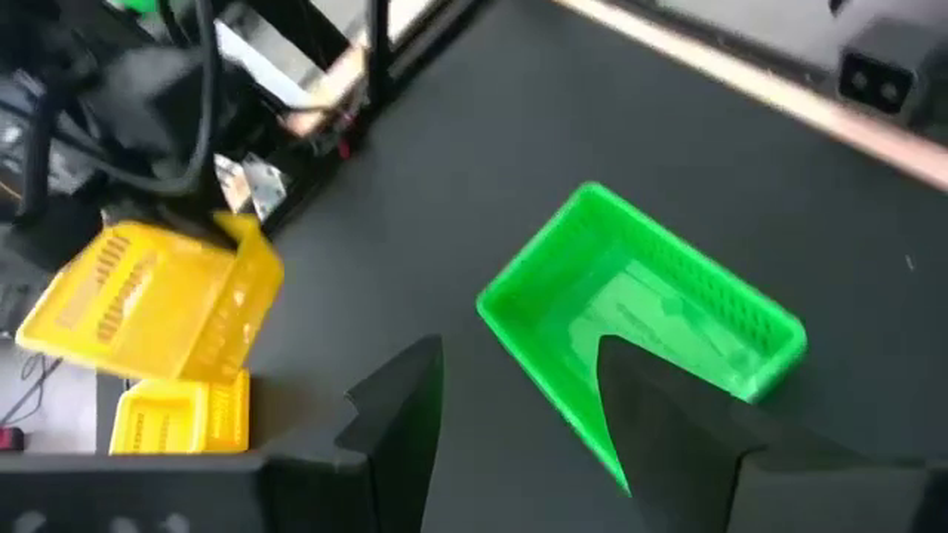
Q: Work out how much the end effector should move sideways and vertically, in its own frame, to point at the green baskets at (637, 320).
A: 10.3 cm right, 9.5 cm down
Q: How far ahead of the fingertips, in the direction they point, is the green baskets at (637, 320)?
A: 21.4 cm
